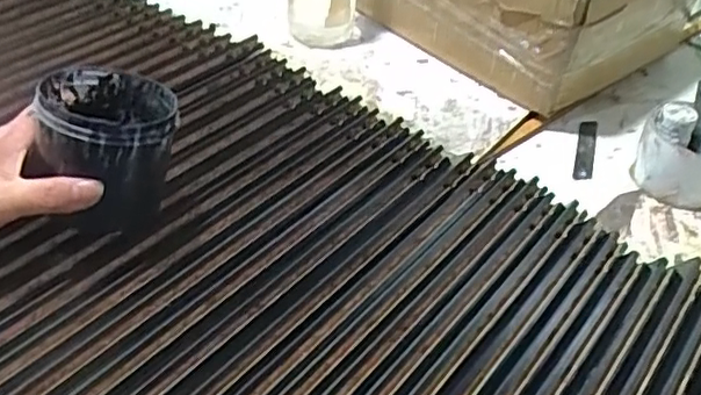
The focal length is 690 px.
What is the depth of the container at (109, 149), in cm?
44.3
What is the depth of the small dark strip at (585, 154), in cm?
64.1
